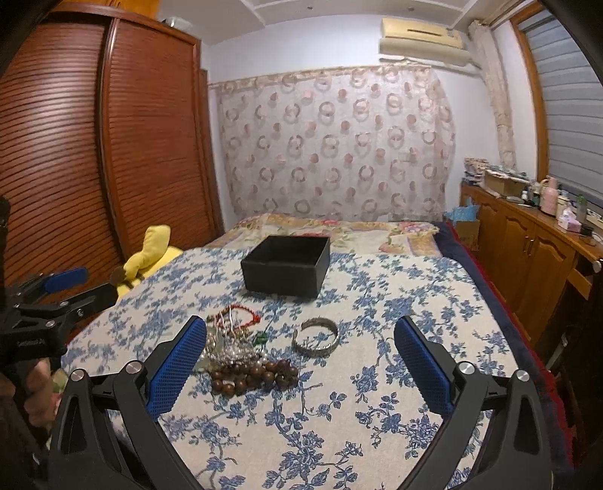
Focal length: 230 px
| pixel column 197, row 280 observed depth | 43.9 centimetres. |
| wooden beads position in the image | column 253, row 375 |
| shallower of pixel column 125, row 336 and pixel column 207, row 293 | Pixel column 125, row 336. |
| can see the black box | 1. |
| Euclidean the silver cuff located at column 317, row 337–pixel column 211, row 128 | 242.5 centimetres. |
